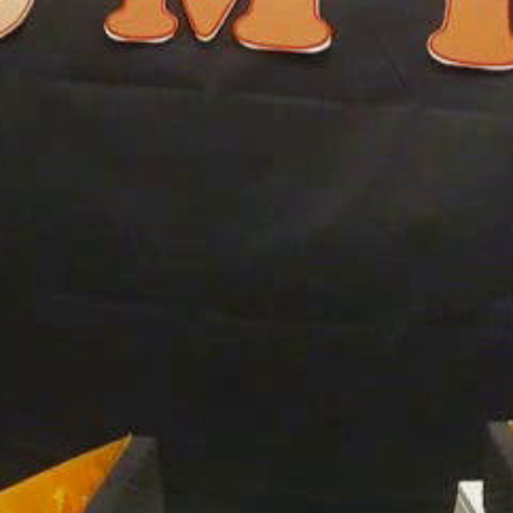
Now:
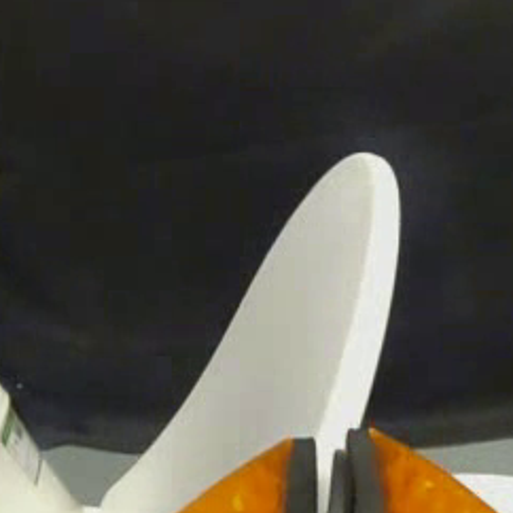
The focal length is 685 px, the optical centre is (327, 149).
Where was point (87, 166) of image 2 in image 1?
[6, 281]
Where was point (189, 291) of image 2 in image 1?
[57, 406]
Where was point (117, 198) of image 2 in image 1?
[21, 313]
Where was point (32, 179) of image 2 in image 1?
out of view
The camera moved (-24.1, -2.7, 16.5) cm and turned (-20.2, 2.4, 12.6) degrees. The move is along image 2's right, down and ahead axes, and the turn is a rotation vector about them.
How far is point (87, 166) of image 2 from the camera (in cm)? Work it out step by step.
Same point in image 1: (6, 281)
Lens distortion: too large to triangulate
Estimated depth ≈ 98.0 cm
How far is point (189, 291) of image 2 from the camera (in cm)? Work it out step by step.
Same point in image 1: (57, 406)
Lens distortion: too large to triangulate
Estimated depth ≈ 106.4 cm
